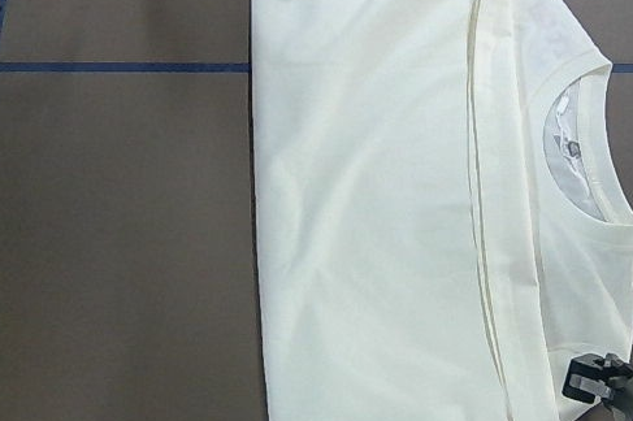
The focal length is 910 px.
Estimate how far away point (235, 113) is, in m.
0.89
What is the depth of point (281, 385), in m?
0.77
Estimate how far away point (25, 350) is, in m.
0.80
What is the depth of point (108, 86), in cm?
89.1
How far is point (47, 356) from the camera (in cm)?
79.5
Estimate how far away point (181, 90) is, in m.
0.89
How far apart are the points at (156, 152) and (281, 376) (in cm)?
25.1
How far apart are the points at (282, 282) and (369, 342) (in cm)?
9.3
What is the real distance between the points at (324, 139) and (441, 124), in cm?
11.3
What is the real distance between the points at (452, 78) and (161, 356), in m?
0.37
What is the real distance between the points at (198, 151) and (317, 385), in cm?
25.6
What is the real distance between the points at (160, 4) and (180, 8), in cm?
2.0
